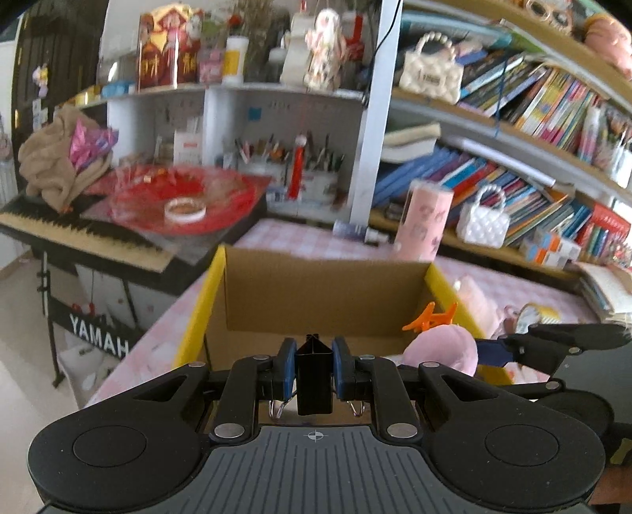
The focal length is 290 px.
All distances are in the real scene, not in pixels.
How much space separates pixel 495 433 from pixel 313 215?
69.6cm

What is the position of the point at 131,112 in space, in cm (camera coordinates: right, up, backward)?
(-63.1, 54.7, -74.3)

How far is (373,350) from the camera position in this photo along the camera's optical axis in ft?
1.171

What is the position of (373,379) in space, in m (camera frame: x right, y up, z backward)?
(0.018, -0.033, -0.086)

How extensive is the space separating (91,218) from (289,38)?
0.520 metres

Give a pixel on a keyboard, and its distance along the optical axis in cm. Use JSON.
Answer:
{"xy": [79, 233], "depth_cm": 48.4}

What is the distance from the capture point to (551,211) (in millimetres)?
583

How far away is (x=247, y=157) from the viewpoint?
0.762m

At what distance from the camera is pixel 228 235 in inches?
20.02

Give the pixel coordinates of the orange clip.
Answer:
[431,316]

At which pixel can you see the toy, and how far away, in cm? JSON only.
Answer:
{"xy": [442, 350], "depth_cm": 16.2}

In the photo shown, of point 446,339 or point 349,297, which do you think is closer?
point 446,339

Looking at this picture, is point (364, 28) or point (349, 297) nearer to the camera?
point (349, 297)

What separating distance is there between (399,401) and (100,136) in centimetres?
104.0

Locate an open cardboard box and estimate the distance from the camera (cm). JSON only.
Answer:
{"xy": [316, 293], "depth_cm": 32.9}

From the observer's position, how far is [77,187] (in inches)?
23.04

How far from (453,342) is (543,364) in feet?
0.209

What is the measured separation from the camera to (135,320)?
3.549 feet

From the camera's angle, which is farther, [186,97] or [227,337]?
[186,97]

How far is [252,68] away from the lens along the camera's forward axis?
0.602m

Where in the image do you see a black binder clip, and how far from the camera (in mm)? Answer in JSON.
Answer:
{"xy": [314, 380], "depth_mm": 117}

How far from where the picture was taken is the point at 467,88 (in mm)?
487
